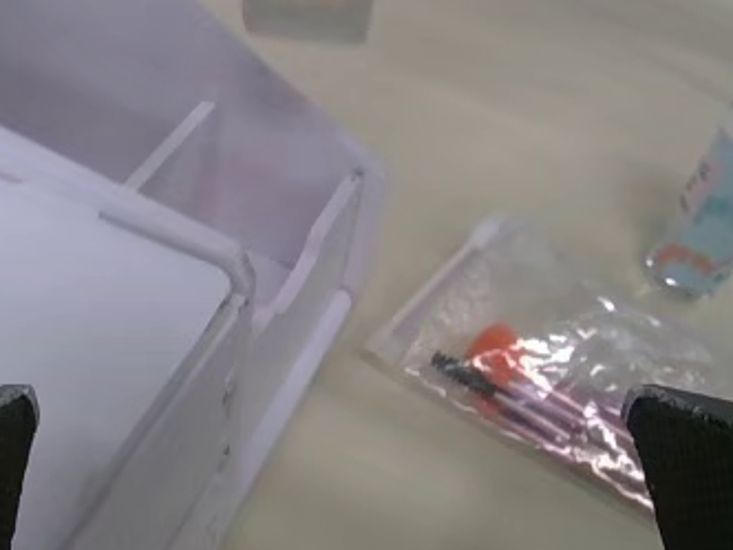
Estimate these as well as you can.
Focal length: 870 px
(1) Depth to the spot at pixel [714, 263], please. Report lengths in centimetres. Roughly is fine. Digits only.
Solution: 37
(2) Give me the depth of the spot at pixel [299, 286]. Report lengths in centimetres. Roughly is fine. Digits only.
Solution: 28
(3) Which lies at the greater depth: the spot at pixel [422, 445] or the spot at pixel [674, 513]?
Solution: spot at pixel [422, 445]
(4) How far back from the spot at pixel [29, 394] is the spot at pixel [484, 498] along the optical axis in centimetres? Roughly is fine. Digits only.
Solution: 22
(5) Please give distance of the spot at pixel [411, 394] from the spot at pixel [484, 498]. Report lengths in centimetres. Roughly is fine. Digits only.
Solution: 5
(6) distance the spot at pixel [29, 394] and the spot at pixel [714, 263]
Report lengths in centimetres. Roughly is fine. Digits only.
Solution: 33
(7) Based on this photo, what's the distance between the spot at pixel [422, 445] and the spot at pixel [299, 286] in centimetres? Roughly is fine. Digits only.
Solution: 9
